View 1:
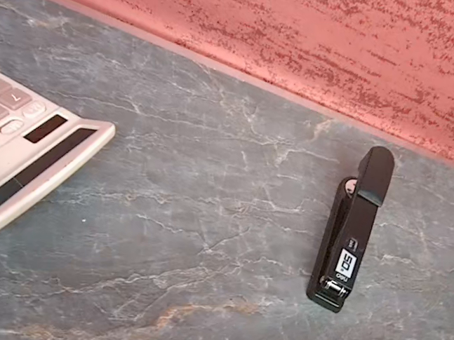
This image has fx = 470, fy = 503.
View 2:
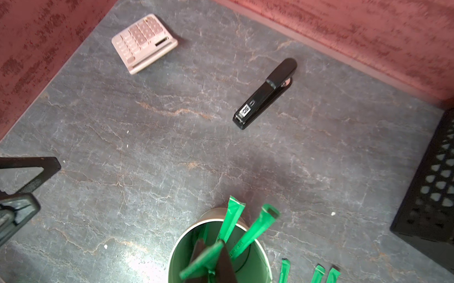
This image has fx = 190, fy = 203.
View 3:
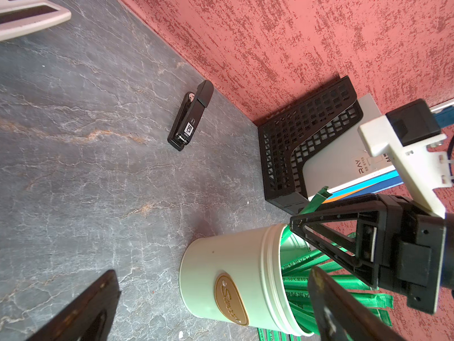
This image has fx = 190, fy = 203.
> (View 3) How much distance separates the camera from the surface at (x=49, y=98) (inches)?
8.1
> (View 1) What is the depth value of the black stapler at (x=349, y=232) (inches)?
14.9
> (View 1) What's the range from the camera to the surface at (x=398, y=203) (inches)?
19.0
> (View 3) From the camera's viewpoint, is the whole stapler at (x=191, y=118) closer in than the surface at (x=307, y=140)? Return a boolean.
true
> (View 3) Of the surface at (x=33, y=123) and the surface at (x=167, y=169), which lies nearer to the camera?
surface at (x=33, y=123)
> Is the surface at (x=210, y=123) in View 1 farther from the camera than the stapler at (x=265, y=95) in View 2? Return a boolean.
true
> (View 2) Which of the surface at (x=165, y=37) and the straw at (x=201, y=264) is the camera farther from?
surface at (x=165, y=37)
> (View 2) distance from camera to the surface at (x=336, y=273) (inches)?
12.7
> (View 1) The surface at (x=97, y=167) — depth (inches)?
15.8
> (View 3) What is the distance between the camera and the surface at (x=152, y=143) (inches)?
12.0
